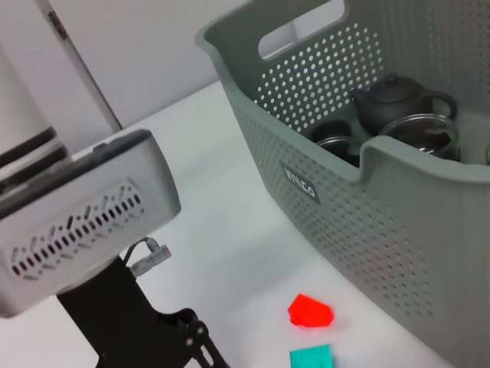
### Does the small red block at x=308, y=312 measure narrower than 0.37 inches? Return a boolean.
false

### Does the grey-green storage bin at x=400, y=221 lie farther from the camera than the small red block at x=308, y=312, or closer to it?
closer

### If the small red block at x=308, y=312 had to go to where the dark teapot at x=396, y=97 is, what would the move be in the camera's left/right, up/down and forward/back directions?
right: 4.6 inches; up: 8.0 inches; forward: 5.7 inches

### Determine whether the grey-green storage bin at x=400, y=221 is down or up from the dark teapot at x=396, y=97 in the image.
down

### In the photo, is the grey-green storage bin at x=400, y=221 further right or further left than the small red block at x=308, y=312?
right

